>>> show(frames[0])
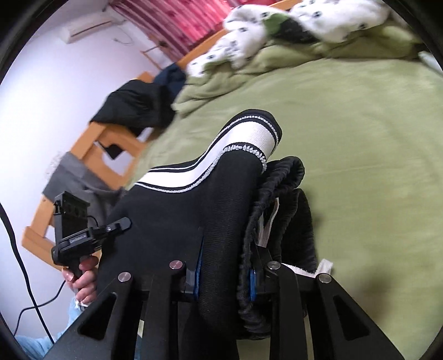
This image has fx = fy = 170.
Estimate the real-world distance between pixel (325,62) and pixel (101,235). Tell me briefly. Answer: Close to 27.9 inches.
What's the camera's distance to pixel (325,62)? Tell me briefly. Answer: Somewhere near 14.0 inches.
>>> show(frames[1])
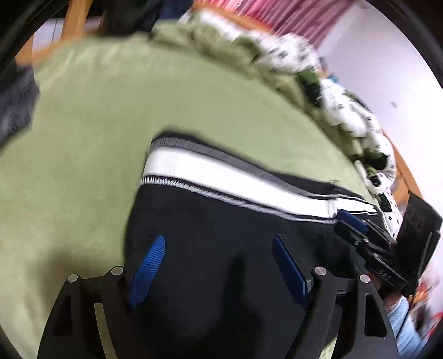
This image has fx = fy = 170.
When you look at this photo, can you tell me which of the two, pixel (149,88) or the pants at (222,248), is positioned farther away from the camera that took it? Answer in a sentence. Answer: Pixel (149,88) is more distant.
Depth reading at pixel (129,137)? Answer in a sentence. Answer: Its depth is about 6.8 inches.
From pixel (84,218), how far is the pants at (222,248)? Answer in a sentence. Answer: I get 4.7 inches.
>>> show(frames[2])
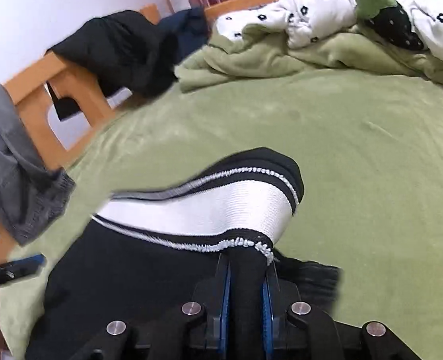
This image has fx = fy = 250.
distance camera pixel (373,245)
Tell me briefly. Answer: 7.9 inches, roughly.
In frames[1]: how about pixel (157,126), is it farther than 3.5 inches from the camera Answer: yes
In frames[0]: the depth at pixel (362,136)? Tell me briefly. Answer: 7.7 inches, roughly.
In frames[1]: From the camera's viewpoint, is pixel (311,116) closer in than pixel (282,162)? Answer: no
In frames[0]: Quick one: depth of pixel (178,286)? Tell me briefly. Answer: 2.6 inches.
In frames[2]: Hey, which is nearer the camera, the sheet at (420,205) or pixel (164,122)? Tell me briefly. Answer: The sheet at (420,205), it seems.
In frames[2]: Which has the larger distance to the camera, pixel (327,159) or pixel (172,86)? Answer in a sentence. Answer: Pixel (172,86) is more distant.
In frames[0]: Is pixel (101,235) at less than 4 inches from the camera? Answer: no
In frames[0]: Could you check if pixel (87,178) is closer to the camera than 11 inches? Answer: no
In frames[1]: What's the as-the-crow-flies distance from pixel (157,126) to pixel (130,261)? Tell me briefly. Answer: roughly 7.0 inches
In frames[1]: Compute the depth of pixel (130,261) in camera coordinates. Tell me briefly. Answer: 3.0 inches from the camera.
